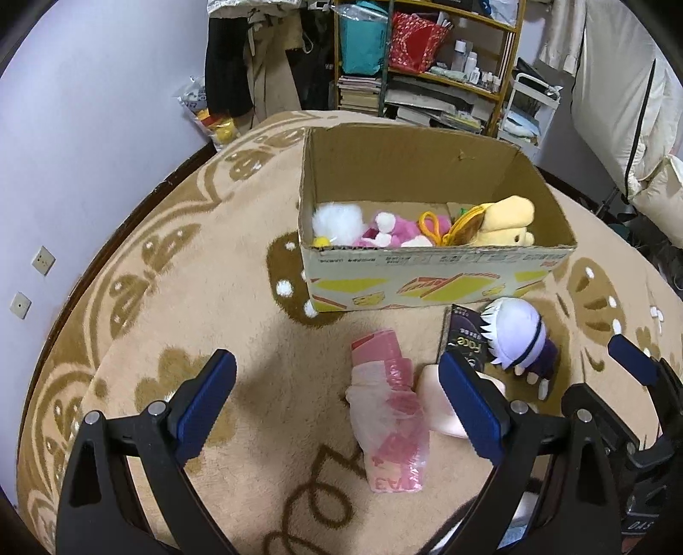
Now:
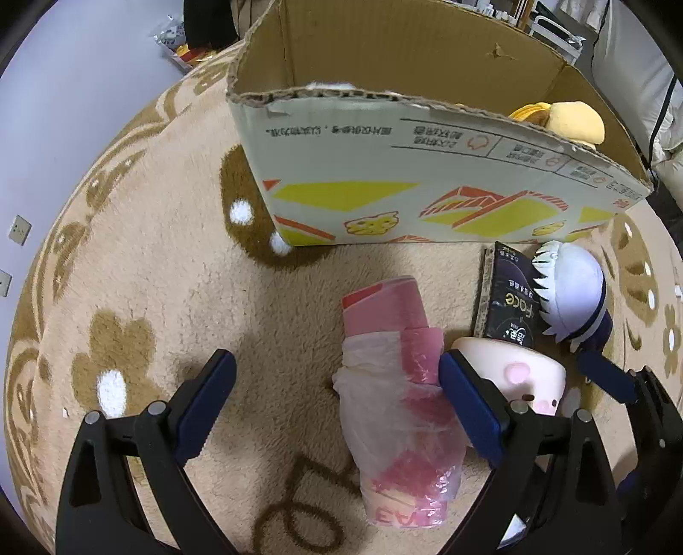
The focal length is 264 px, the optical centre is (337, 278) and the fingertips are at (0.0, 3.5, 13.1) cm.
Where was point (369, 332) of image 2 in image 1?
[367, 362]
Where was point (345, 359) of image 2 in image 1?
[353, 380]
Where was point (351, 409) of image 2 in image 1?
[357, 409]
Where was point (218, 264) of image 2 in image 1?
[269, 321]
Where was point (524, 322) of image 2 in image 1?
[473, 355]
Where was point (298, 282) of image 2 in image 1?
[322, 334]
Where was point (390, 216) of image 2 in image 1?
[379, 294]
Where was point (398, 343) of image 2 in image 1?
[384, 367]
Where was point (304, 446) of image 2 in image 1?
[325, 439]
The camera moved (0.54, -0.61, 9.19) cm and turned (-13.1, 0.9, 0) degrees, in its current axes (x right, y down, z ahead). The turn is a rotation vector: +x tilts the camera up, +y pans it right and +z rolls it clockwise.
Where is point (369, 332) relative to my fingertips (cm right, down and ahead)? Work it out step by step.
Same point in image 1: (367, 362)
Lens distortion: too large to triangulate
Depth by eye ≈ 12.3 cm
Right of the camera = (x − centre x) × depth ÷ focal length = (369 − 337) × 12.3 ÷ 264 = 1.5 cm
Down from the camera = (y − centre y) × depth ÷ focal length = (332 − 278) × 12.3 ÷ 264 = 2.5 cm
From the fingertips = (right, down, depth) − fingertips = (1.5, 2.5, 12.3) − (0.0, 3.5, 13.1) = (1.5, -1.0, -0.8) cm
If I closed now, would that point be between the fingertips? maybe
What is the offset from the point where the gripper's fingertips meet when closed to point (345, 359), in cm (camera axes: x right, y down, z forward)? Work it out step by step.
Same point in image 1: (353, 380)
Lens distortion: too large to triangulate
Depth by eye ≈ 13.0 cm
Right of the camera = (x − centre x) × depth ÷ focal length = (345 − 337) × 13.0 ÷ 264 = 0.4 cm
Down from the camera = (y − centre y) × depth ÷ focal length = (359 − 278) × 13.0 ÷ 264 = 4.0 cm
From the fingertips = (right, down, depth) − fingertips = (0.4, 4.0, 13.0) − (0.0, 3.5, 13.1) = (0.4, 0.5, -0.1) cm
If I closed now, would that point be between the fingertips? yes
